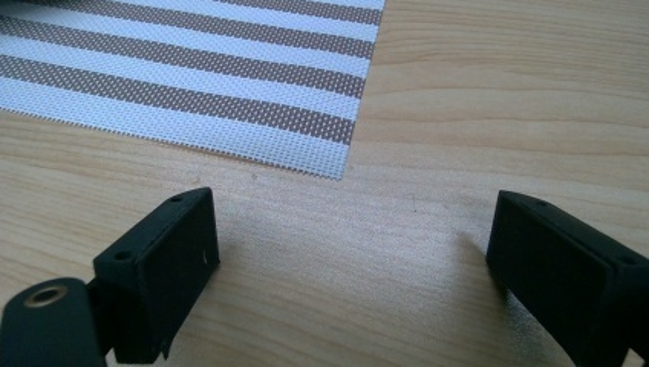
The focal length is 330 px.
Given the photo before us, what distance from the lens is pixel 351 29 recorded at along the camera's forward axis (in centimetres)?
15.0

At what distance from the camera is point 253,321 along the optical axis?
0.091 meters

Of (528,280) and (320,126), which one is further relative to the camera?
(320,126)

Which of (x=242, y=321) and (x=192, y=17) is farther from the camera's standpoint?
(x=192, y=17)

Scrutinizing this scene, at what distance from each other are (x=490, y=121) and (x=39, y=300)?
0.138 metres

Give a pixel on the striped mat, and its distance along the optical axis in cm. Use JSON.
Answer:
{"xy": [199, 69], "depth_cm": 13.7}

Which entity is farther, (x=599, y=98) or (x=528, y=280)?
(x=599, y=98)

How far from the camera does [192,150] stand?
0.388 feet

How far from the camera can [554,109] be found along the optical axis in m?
0.129

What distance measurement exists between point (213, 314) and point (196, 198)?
0.036 metres

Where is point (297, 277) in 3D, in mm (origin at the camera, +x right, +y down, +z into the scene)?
(-8, 28, 97)

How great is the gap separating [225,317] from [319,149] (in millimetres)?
62

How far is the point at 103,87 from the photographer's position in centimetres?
13.2

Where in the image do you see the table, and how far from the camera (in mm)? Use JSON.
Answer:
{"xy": [476, 92], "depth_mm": 133}

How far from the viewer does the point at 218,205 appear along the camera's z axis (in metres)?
0.108

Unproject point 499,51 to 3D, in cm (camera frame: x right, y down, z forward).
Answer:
(7.7, -5.8, 14.5)

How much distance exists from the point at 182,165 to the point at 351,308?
0.240ft

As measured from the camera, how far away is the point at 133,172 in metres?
0.114

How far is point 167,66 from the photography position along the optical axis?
0.138 meters
